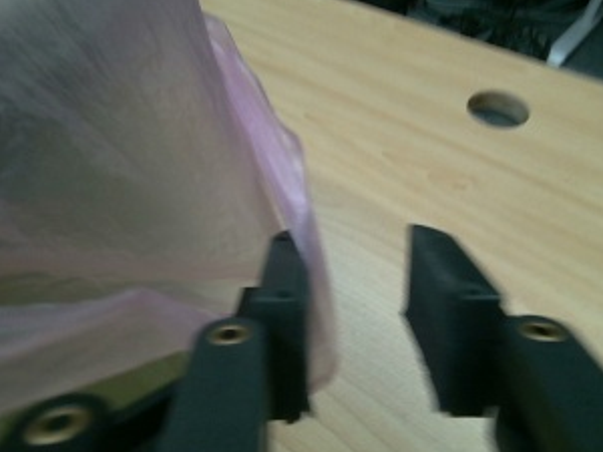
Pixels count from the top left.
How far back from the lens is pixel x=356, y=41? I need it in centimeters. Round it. 42
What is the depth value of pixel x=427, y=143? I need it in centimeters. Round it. 33
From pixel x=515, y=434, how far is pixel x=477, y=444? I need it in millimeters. 158
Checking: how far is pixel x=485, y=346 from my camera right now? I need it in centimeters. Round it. 7
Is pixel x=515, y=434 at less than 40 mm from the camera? no
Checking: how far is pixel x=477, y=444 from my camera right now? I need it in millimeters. 198
